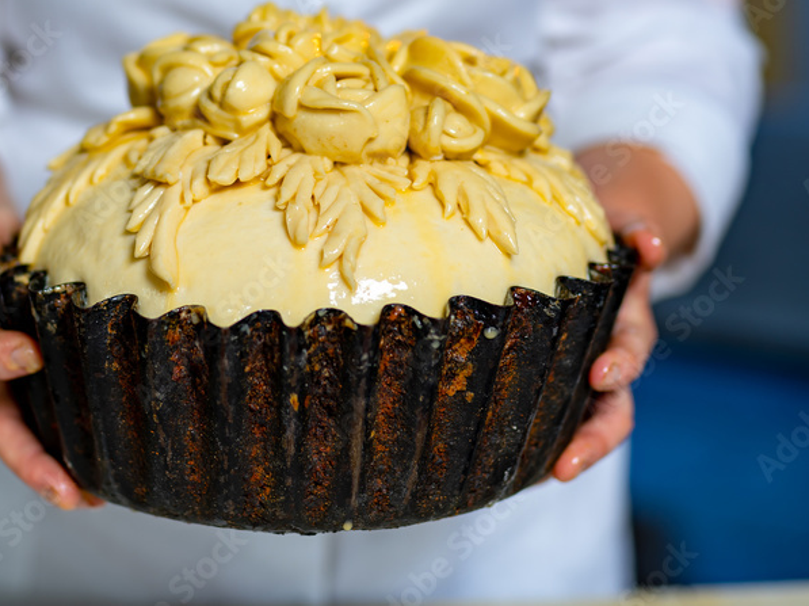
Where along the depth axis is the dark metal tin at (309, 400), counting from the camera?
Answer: 80.5 centimeters
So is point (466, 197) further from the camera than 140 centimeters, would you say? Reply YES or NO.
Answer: NO
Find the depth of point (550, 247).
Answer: 85.8 centimeters
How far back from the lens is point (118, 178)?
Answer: 87.7 centimeters
